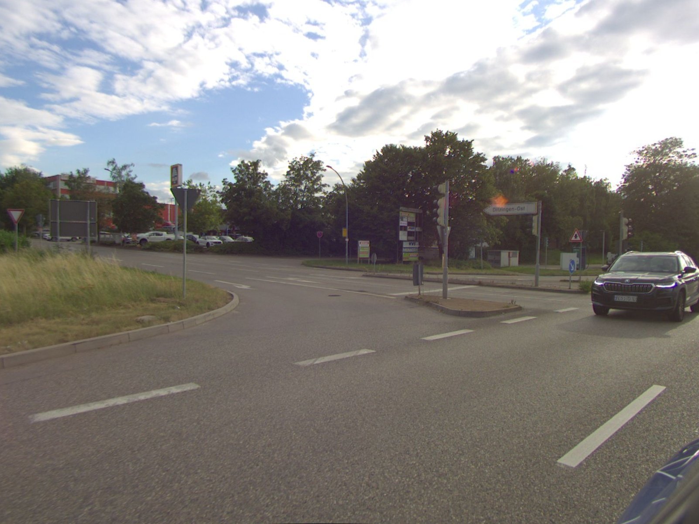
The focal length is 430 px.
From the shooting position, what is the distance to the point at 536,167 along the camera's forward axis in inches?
2924

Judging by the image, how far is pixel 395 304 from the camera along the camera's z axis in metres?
13.4

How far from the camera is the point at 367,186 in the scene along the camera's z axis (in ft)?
134

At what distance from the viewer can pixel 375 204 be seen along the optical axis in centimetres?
4009

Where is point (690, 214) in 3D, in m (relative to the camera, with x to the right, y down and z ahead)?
(43.59, -5.88, 58.38)

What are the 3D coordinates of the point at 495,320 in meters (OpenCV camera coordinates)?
(3.43, 1.32, 10.49)

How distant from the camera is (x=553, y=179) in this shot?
71022mm

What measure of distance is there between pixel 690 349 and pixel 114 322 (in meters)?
9.98

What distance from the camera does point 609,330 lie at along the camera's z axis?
913cm

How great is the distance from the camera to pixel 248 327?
898 cm

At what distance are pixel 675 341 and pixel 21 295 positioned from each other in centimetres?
1269

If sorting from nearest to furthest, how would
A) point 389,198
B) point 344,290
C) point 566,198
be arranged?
point 344,290 < point 389,198 < point 566,198

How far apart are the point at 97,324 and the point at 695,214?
7028 cm

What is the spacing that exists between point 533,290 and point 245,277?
14590 millimetres

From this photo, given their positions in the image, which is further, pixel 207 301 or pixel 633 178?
pixel 633 178

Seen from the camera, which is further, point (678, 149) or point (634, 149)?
point (634, 149)

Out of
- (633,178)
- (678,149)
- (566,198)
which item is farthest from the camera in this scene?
(566,198)

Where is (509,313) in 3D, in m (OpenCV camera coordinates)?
(4.20, 1.30, 11.75)

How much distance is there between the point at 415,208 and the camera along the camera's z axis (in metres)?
42.2

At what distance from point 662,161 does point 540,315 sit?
6193 cm

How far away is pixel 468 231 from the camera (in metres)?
41.3

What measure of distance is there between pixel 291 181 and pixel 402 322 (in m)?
50.4
